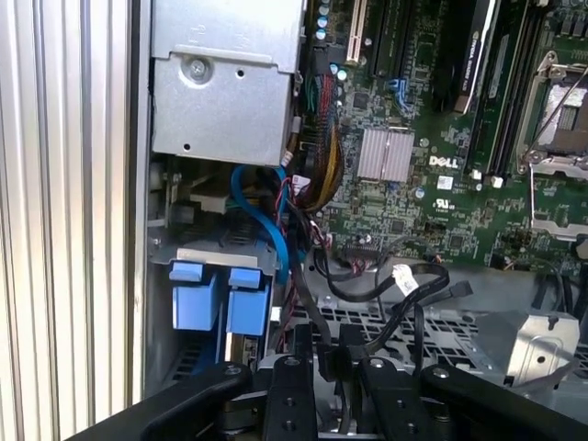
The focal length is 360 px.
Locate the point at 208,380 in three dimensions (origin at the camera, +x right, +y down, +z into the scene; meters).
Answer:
(-0.024, 0.043, 0.100)

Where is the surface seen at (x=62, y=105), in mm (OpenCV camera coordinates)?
(-211, -109, 325)

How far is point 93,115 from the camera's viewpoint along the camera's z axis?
32.8cm

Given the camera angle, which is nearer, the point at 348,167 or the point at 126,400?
the point at 126,400

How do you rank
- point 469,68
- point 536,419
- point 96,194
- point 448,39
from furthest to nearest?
point 96,194, point 448,39, point 469,68, point 536,419

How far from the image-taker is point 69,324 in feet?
1.242

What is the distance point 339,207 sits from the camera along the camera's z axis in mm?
329

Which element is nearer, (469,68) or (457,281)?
(469,68)

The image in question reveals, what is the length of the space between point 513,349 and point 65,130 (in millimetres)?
424

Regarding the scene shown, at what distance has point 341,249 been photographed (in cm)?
33.9

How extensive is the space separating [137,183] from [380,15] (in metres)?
0.237

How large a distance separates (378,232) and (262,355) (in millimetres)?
166

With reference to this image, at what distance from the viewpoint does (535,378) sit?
11.00 inches

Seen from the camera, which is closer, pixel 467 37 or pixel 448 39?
pixel 467 37

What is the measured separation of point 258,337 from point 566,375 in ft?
0.822

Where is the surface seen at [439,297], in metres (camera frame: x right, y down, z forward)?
(0.138, 0.069, 0.346)

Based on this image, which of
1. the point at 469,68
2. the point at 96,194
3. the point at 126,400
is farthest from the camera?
the point at 96,194

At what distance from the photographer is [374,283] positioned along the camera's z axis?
0.361m

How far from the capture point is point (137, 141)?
171mm

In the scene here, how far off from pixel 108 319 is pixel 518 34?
0.452m

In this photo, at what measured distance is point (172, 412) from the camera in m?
0.086

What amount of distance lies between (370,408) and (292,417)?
0.022m

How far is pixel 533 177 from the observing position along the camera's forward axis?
31.2 cm
